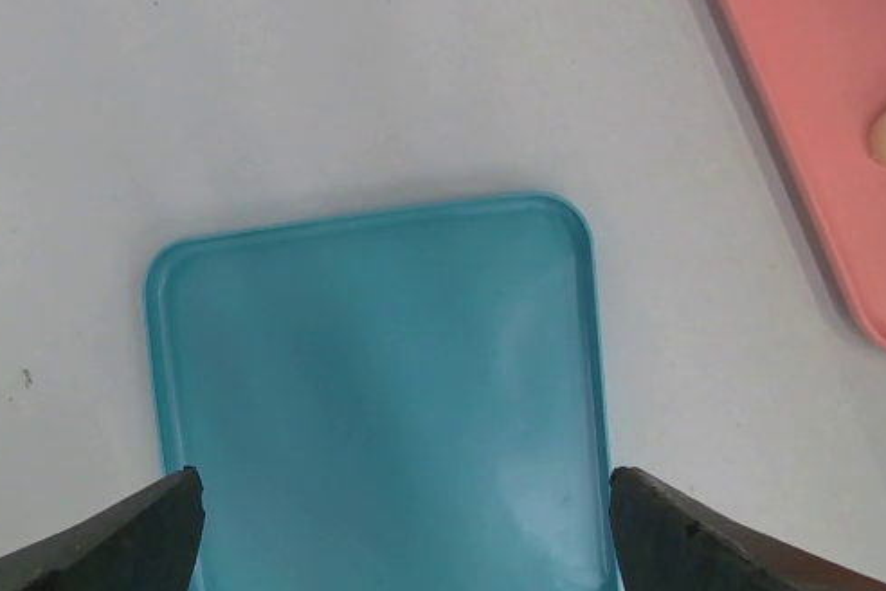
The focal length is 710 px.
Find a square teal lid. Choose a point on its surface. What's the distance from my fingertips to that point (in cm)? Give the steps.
Where the fingertips would meet: at (402, 478), depth: about 14.9 cm
Square teal lid: at (379, 381), depth: about 29.4 cm
Forward = object depth - fingertip depth = 29.4 - 14.9 = 14.5 cm
Right of the fingertips: about -1.2 cm
Down from the fingertips: about -2.4 cm
Straight-line distance = sqrt(forward^2 + right^2 + down^2) = sqrt(14.5^2 + (-1.2)^2 + (-2.4)^2) = 14.7 cm
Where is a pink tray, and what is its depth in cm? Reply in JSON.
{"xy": [840, 33], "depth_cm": 25.4}
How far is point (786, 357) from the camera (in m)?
0.28
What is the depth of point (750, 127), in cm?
26.5
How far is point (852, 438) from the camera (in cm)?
27.6
